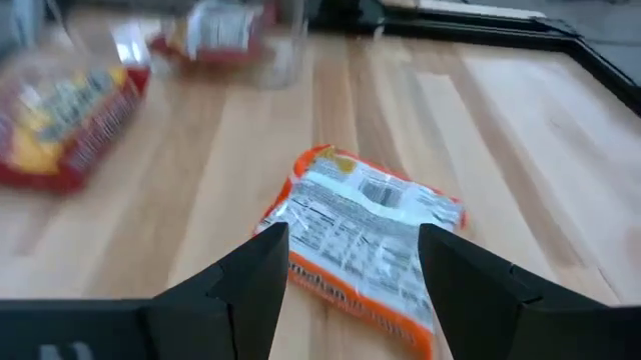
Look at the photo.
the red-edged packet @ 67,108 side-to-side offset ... left 8 in
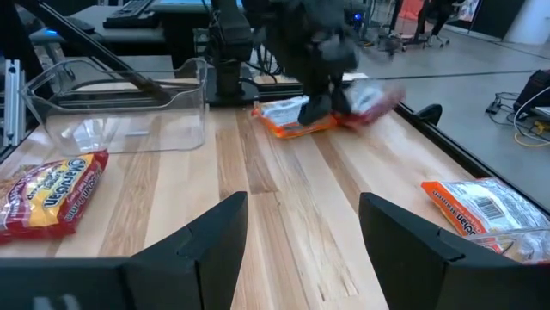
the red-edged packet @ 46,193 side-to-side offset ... left 11 in
